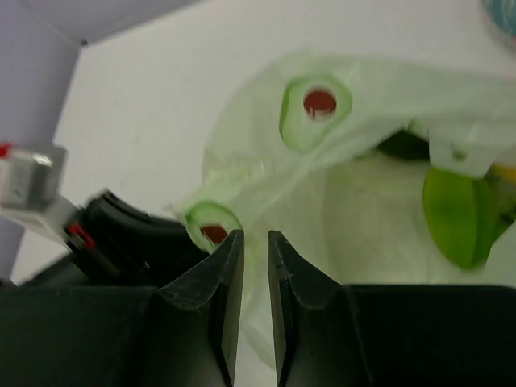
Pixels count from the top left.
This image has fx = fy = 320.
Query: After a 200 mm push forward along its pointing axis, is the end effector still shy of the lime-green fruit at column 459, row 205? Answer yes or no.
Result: No.
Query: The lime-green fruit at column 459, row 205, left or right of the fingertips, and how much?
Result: Right: 0.18 m.
